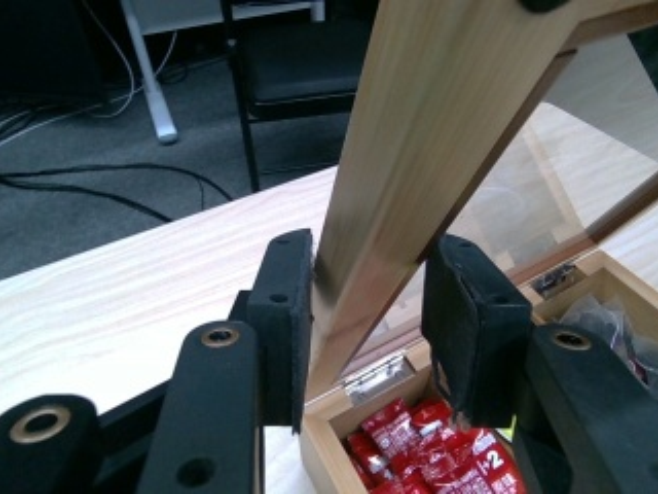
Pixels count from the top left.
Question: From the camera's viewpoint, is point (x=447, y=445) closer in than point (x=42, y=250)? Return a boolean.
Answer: true

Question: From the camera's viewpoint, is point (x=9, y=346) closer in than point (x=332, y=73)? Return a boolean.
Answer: true

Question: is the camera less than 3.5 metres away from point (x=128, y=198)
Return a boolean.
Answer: true

